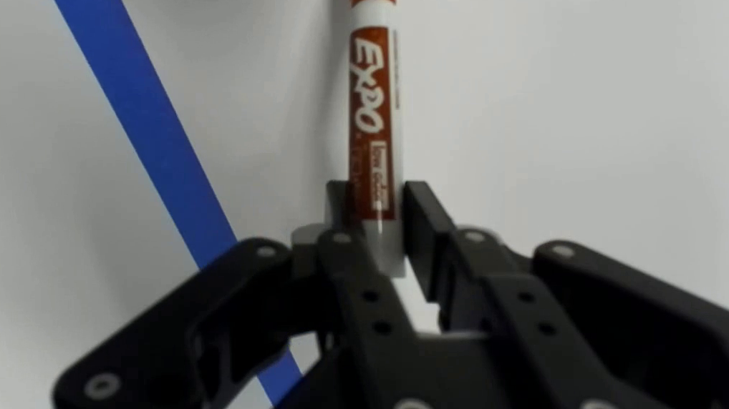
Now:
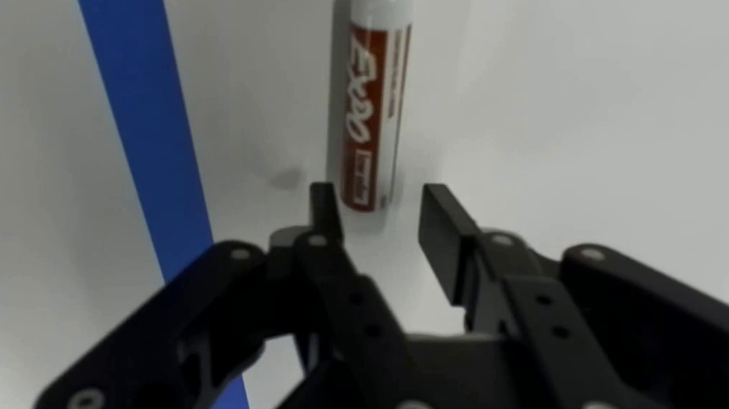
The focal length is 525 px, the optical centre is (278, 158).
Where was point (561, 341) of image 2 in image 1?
on the gripper
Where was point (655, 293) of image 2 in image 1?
on the gripper
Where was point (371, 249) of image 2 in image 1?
hidden
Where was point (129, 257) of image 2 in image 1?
hidden
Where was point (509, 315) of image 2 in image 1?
on the gripper
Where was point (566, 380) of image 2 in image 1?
on the gripper
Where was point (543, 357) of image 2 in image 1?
on the gripper
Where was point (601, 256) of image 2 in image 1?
on the gripper
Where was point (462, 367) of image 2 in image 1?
on the gripper
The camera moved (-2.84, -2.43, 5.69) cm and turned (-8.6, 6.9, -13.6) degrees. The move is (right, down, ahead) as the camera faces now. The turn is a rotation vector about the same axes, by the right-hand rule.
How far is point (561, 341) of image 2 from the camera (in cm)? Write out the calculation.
Match in image 1: it moves with the camera, so can't triangulate
Estimated depth ≈ 8.6 cm
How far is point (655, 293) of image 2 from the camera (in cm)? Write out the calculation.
Match in image 1: it moves with the camera, so can't triangulate
Estimated depth ≈ 10.5 cm
